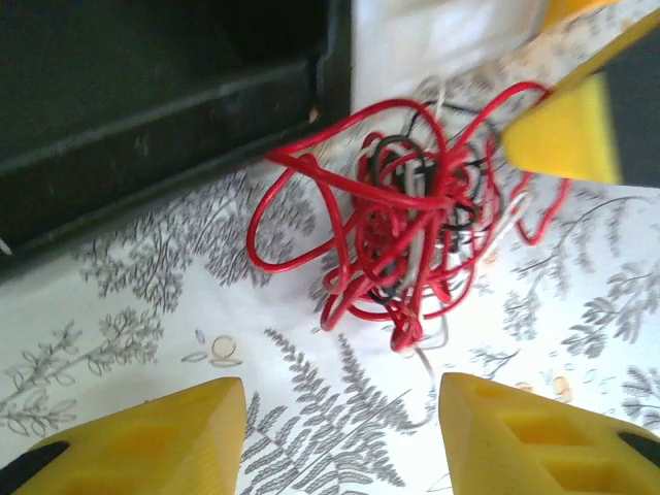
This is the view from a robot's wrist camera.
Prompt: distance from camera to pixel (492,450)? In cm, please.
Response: 6.3 cm

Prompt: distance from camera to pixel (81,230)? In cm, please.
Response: 10.0 cm

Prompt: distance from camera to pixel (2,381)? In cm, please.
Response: 11.0 cm

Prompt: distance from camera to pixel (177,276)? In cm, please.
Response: 13.4 cm

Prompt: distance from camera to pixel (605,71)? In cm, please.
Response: 11.7 cm

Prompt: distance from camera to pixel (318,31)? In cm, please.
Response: 11.6 cm

